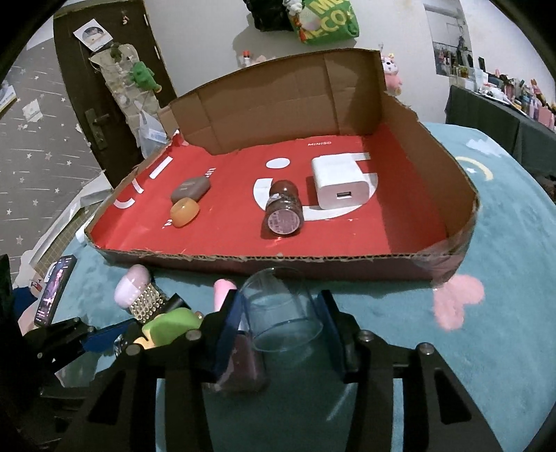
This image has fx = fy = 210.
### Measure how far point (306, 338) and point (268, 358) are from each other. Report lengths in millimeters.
26

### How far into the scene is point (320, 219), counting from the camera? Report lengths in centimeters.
17.8

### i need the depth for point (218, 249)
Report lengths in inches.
7.2

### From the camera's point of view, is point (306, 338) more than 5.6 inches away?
no

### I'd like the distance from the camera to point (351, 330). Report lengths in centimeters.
8.1

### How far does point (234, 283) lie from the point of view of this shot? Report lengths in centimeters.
14.4

